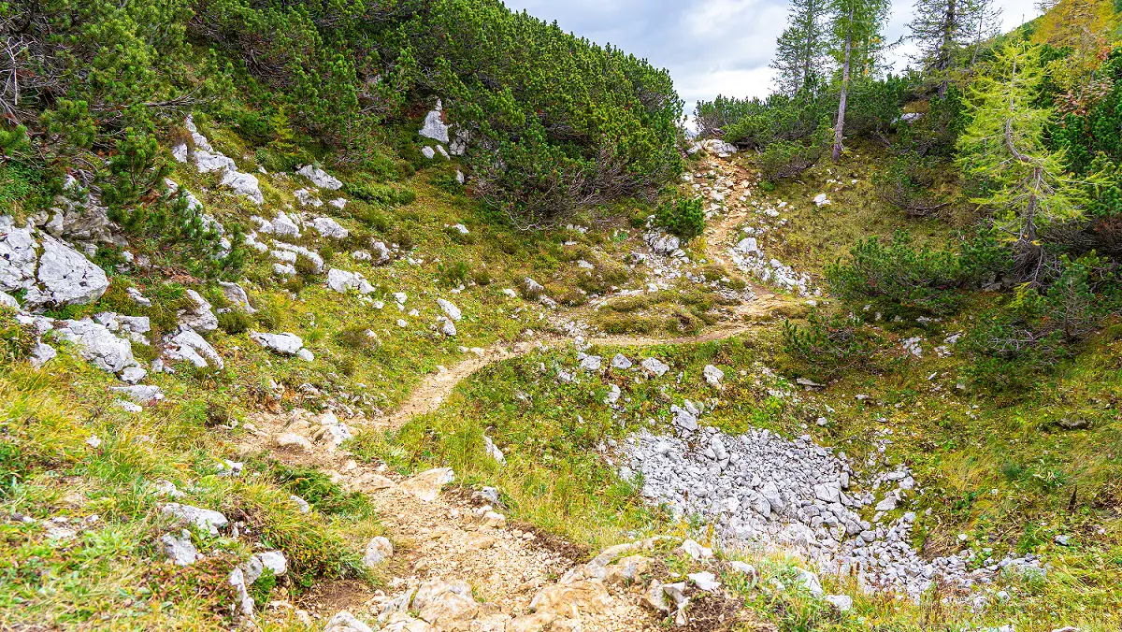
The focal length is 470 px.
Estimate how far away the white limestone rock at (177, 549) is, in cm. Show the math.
Endpoints: (168, 533), (181, 565)
True size ~ 28.4 cm
Size in the image = sqrt((181 - 168)**2 + (565 - 533)**2) = 35 px
Depth = focal length * true size / size in the image = 470 * 28.4 / 35 = 381.4 cm
